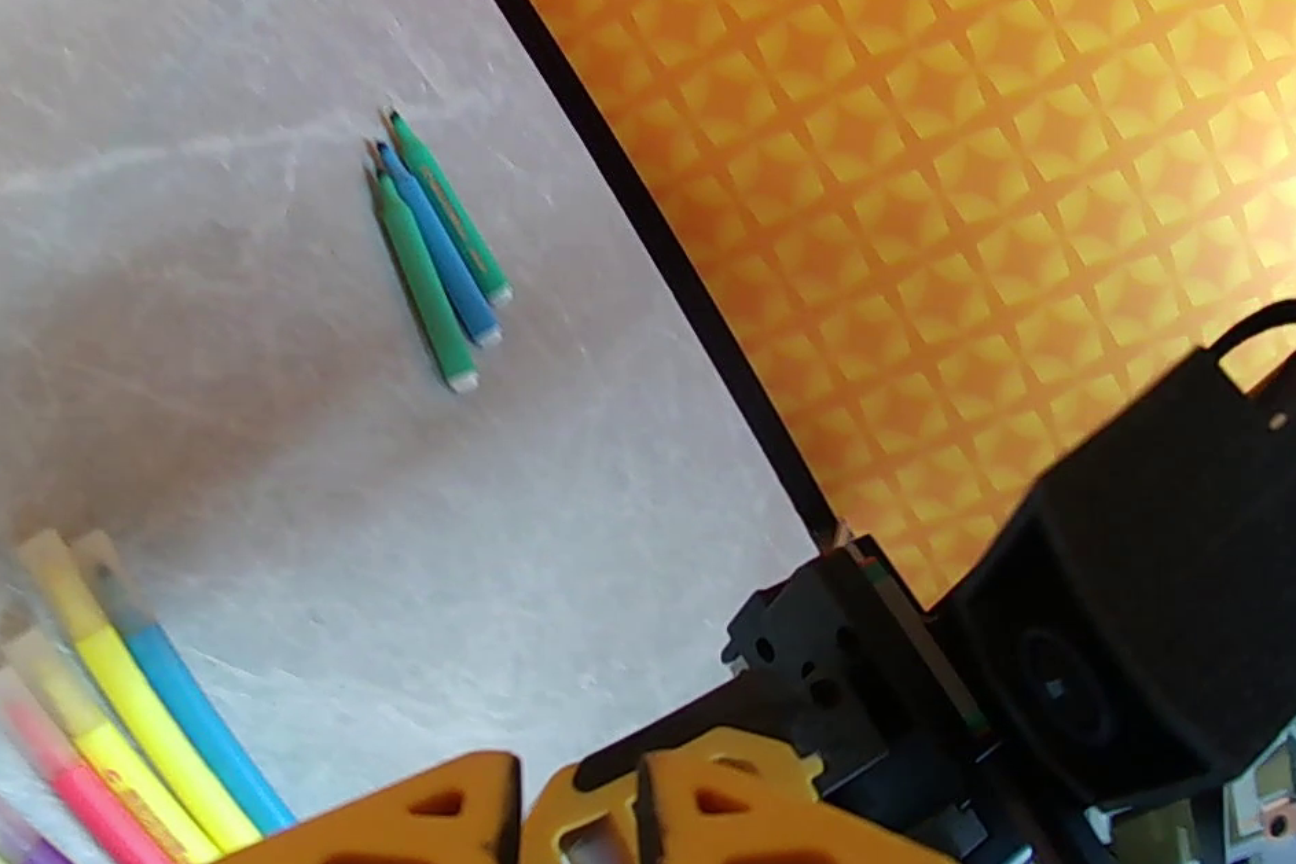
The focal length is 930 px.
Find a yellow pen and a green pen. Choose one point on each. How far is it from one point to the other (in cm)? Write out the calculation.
Yellow pen: pixel (43, 552), depth ≈ 25.1 cm
Green pen: pixel (422, 161), depth ≈ 49.4 cm
Difference in the image plane ≈ 18.2 cm
Depth difference = 49.4 − 25.1 = 24.3 cm
Total distance = √(difference in the image plane² + depth difference²) = √(18.2² + 24.3²) = 30.4 cm
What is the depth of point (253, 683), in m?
0.30
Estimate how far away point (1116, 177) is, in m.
0.61
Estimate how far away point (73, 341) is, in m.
0.30
